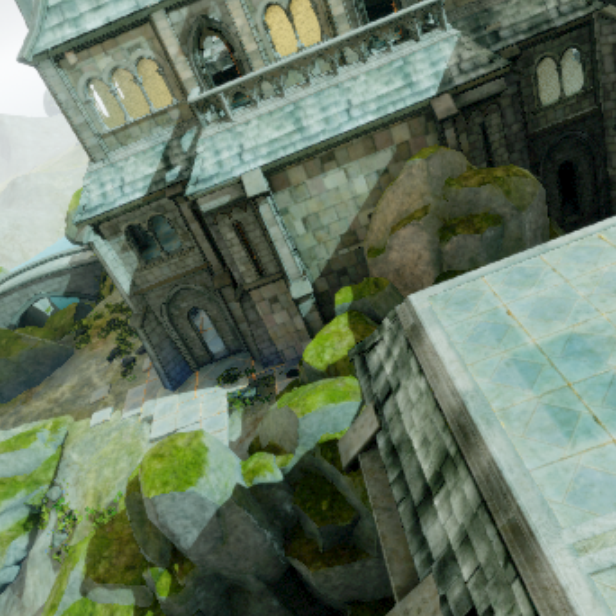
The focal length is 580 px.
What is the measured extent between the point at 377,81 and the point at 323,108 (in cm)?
205

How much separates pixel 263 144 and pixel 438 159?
6.00 meters

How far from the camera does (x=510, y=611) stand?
5633mm

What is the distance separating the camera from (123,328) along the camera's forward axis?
3390 cm

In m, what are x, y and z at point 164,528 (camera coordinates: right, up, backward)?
(-3.58, -5.60, -14.51)

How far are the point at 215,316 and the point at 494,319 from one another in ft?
62.0

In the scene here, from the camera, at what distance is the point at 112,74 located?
21.7 m

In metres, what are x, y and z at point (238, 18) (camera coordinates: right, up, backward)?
(-2.40, 10.21, -20.97)

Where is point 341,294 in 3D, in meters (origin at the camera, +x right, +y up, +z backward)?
(1.17, 0.42, -19.42)

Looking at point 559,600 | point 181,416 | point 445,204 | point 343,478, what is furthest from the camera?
point 181,416

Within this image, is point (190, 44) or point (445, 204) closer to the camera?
point (445, 204)

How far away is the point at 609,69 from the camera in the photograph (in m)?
21.7

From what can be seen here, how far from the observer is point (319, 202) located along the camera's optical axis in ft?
70.1

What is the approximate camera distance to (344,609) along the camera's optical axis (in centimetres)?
1555

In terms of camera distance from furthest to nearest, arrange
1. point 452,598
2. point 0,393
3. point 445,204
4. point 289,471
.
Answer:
point 0,393 > point 445,204 > point 289,471 > point 452,598

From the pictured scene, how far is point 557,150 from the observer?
944 inches

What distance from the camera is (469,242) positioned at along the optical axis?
60.0 feet

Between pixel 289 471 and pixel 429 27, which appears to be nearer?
pixel 289 471

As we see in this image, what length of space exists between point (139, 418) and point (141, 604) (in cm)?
1032

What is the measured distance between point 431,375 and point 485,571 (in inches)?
114

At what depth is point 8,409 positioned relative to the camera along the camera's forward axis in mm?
31857

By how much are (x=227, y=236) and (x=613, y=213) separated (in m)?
16.7

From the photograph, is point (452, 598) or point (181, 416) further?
point (181, 416)
